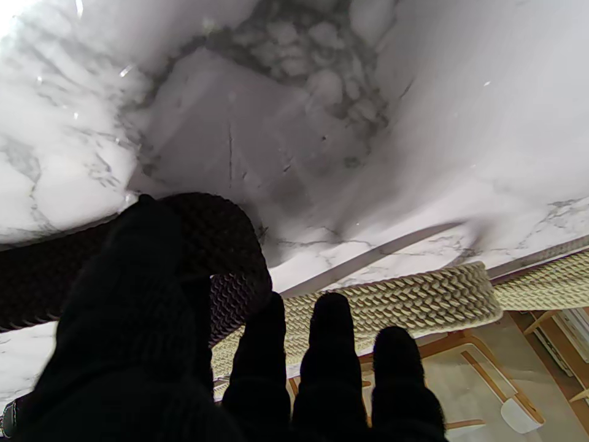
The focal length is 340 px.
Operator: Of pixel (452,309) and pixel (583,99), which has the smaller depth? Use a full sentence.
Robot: In this photo, of pixel (452,309) and pixel (583,99), the one closer to the camera is pixel (583,99).
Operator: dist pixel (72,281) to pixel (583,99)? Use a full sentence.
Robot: The distance from pixel (72,281) to pixel (583,99) is 19.8 cm.
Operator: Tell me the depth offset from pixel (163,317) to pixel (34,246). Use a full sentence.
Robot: Subtracting the depth of pixel (163,317) from that of pixel (34,246) gives 5.0 cm.
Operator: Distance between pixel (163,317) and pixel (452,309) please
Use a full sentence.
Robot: Pixel (163,317) and pixel (452,309) are 16.2 cm apart.
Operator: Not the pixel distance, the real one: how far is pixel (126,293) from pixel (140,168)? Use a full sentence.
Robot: Pixel (126,293) and pixel (140,168) are 5.4 cm apart.
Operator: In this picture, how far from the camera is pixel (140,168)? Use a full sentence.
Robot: Along the camera's viewing axis, pixel (140,168) is 10.3 cm out.
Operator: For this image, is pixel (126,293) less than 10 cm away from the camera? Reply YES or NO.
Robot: YES.
